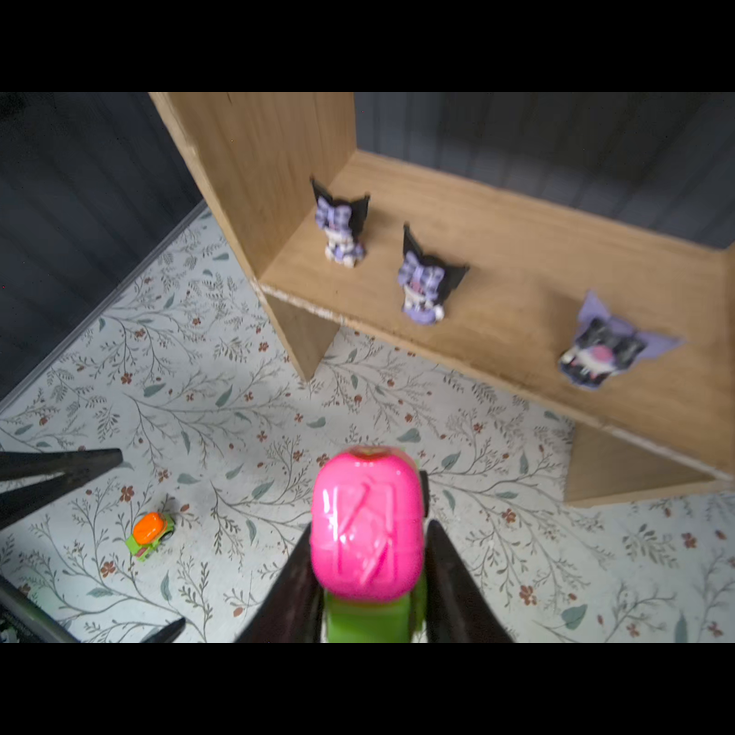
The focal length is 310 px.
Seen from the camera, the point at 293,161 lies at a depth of 26 cm.
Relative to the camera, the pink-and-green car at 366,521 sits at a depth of 7 cm.
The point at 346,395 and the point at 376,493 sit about 39 cm from each other.
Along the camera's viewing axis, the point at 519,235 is 28 cm out.
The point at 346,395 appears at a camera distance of 46 cm.
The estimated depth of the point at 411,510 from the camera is 7 cm.
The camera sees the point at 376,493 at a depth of 7 cm.
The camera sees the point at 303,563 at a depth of 7 cm.
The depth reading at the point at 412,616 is 7 cm.
